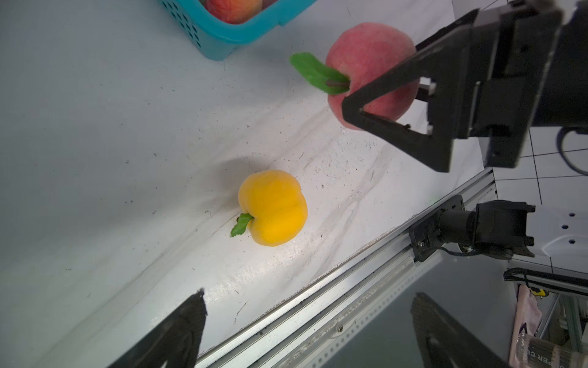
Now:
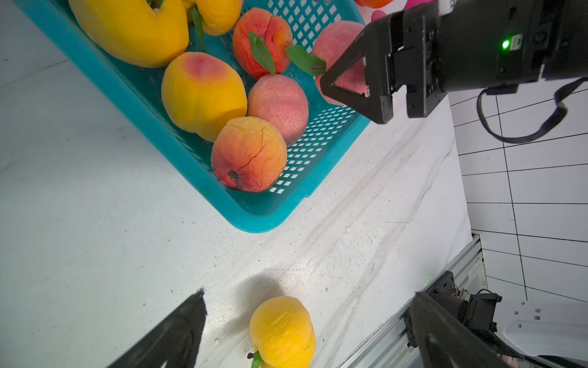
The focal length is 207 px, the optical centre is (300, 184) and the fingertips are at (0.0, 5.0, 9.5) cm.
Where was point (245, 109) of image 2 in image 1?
out of view
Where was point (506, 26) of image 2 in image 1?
out of view
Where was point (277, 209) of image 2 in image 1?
[246, 21]
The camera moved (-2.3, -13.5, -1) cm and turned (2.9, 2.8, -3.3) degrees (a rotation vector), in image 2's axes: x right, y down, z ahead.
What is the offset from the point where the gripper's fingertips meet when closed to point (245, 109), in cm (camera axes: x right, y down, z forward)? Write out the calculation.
In image 1: out of view, so can't triangulate
Depth ≈ 21.4 cm
Right of the camera ≈ -5.7 cm
Down from the camera ≈ -7.3 cm
Offset = (right, down, depth) − fingertips = (-5.7, -7.3, 21.4) − (0.0, 5.0, 9.5) = (-5.7, -12.3, 11.9) cm
Between the fingers? no
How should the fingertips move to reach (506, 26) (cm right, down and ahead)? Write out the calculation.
In image 1: out of view, so can't triangulate
Depth ≈ 11.8 cm
Right of the camera ≈ 11.8 cm
Down from the camera ≈ -8.5 cm
Offset = (right, down, depth) − fingertips = (11.8, -8.5, 11.8) − (0.0, 5.0, 9.5) = (11.8, -13.5, 2.3) cm
Between the fingers? no
